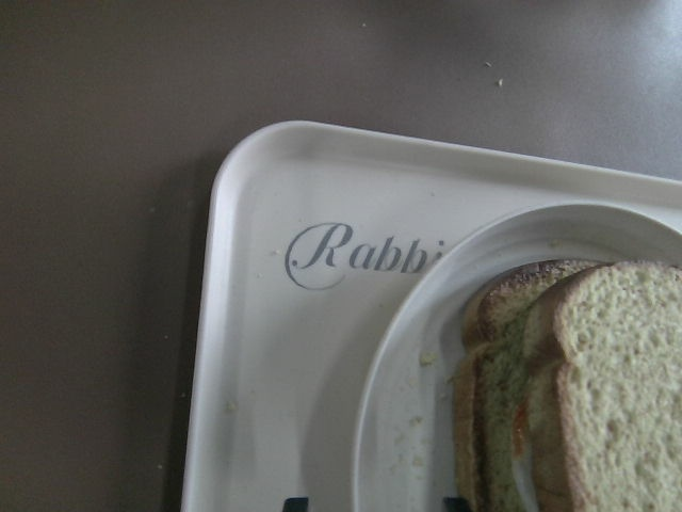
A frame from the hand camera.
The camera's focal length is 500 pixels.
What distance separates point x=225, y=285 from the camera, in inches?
7.2 in.
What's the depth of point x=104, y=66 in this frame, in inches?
7.2 in.
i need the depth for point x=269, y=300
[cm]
18.6 cm.
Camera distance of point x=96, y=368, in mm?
169 mm.
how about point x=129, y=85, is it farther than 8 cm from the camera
Yes.
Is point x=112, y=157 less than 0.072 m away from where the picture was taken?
No.
